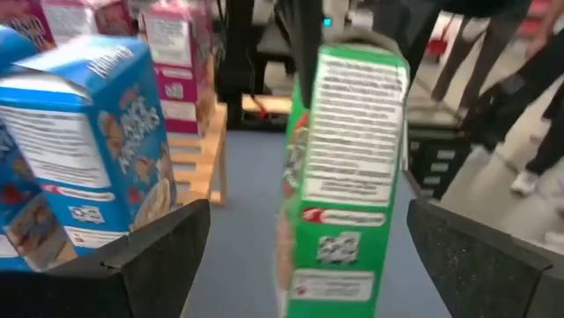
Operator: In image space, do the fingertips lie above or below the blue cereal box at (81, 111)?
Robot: Below.
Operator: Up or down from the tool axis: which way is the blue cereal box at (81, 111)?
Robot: Up.
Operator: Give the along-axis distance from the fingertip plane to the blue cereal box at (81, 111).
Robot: 1.5 centimetres.
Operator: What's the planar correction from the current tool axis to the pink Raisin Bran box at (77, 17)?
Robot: Left 17.7 centimetres; up 8.7 centimetres.
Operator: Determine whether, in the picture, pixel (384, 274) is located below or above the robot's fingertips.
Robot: Below.
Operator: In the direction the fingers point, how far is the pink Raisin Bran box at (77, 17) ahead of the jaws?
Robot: 15.5 centimetres.
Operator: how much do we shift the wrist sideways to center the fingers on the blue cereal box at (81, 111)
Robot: Left 9.1 centimetres.
